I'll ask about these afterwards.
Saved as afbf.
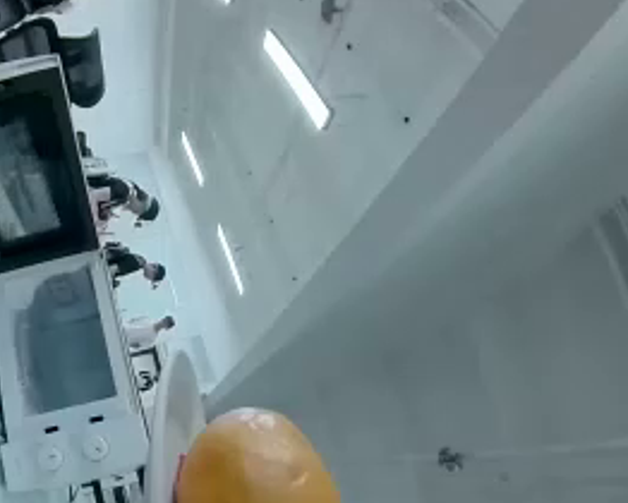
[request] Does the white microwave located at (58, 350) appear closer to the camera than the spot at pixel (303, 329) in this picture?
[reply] Yes
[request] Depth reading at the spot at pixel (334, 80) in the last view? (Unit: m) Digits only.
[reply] 3.83
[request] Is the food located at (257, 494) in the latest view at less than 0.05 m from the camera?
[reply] No
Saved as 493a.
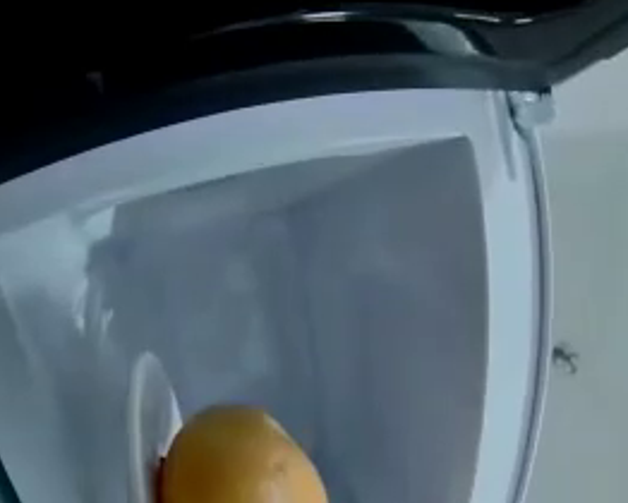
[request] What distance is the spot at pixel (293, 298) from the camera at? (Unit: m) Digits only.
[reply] 0.41
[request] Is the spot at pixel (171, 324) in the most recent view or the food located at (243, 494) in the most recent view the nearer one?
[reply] food located at (243, 494) in the most recent view
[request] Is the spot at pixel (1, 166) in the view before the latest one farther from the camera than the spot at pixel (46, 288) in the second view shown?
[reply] Yes
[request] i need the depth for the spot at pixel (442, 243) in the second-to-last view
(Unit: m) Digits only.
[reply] 1.72
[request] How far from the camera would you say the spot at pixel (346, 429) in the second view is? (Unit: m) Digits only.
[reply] 0.34
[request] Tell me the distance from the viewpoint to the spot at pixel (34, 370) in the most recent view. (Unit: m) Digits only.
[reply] 0.10
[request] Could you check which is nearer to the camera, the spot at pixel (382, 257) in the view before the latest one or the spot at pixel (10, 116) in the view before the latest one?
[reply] spot at pixel (10, 116) in the view before the latest one
